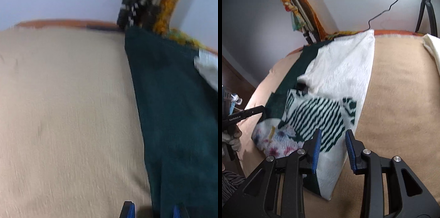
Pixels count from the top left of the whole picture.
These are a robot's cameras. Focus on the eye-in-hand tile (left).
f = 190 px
[request] Would you say the tan bed cover at (26,128) sits under 40 centimetres away from the camera? Return a boolean.
[reply] true
[request] What's the z-distance of point (95,204) from the camera in centimeters? Number only.
[reply] 11.8
[request] Checking: how far is point (217,126) from my camera right now in centimeters? Number only.
[reply] 18.7
[request] What depth would a depth sensor at the camera report for point (183,35) in centimeters? Number only.
[reply] 40.1
[request] Who is nearer to the camera, point (83,105) or point (74,169)?
[reply] point (74,169)
[request] Looking at this photo, what's the depth of point (81,159) in centimeters? Number only.
[reply] 14.4
